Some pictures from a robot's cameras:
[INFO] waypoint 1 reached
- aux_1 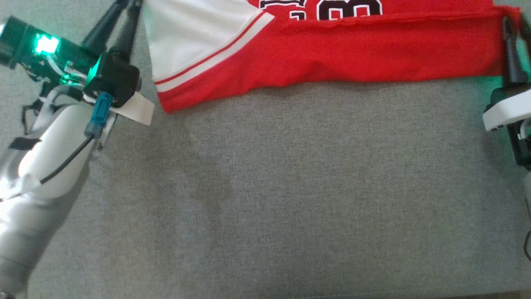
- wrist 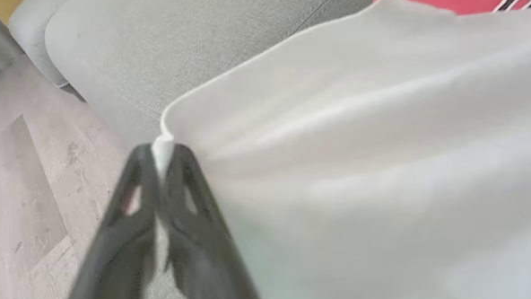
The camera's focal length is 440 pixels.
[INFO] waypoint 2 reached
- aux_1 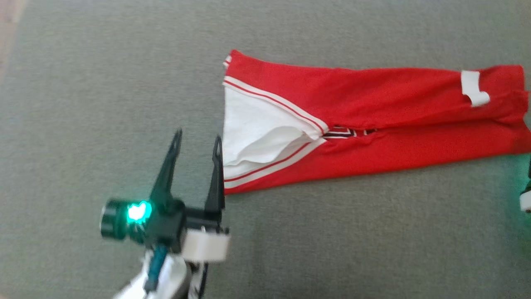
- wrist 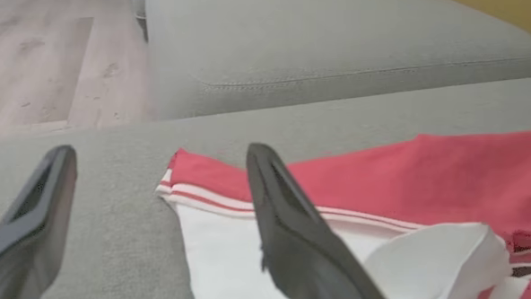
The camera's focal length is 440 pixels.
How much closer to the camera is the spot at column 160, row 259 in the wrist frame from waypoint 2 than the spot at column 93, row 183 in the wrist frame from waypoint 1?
0.9 m.
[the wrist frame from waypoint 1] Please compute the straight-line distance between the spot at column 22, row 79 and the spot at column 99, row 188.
1.7 m.
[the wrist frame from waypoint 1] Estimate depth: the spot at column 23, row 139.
1.6 m.
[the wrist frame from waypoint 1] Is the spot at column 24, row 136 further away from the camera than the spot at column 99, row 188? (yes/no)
Yes.
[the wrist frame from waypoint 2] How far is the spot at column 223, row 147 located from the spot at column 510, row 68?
0.5 m.
